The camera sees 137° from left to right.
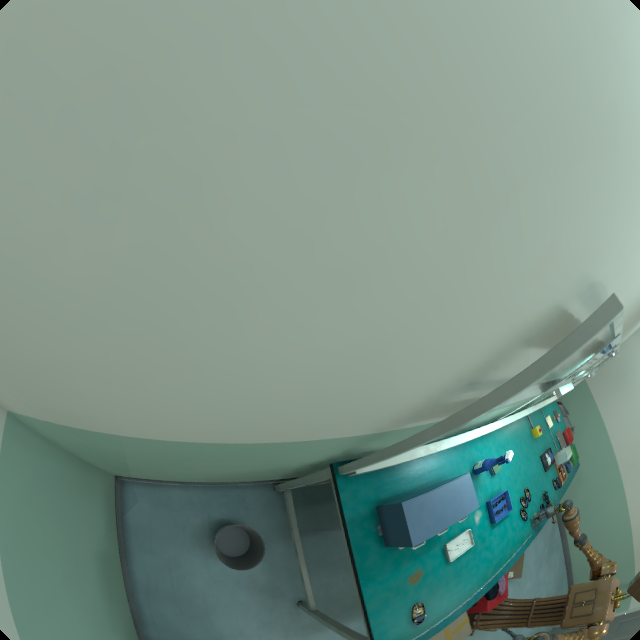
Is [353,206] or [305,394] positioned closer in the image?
[353,206]

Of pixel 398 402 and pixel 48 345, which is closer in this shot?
pixel 48 345

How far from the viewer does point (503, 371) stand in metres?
0.479

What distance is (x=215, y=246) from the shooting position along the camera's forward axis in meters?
0.136

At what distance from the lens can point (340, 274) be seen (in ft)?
0.565

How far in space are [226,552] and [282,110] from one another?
168.6cm

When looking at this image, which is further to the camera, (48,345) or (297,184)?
(48,345)

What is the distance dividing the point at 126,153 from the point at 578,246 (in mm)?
387

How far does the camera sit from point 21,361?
0.163 meters

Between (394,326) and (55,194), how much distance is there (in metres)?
0.267

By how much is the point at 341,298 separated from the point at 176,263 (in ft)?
0.372

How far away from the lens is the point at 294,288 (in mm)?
175

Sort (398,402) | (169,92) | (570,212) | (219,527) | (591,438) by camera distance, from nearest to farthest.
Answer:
(169,92) < (570,212) < (398,402) < (219,527) < (591,438)

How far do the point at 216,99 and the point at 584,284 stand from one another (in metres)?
0.480

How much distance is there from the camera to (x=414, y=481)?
35.31 inches

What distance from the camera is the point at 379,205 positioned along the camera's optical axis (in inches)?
5.31

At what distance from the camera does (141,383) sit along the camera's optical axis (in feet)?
0.776

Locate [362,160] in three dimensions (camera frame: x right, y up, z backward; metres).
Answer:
(0.020, 0.077, -0.112)

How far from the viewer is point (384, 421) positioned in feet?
1.776

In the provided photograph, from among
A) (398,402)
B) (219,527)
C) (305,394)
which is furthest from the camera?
(219,527)

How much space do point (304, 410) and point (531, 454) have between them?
1.951 meters

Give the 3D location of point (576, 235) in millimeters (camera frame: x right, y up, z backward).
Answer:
(263, 87, -176)

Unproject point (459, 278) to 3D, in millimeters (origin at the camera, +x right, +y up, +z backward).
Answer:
(114, 34, -198)
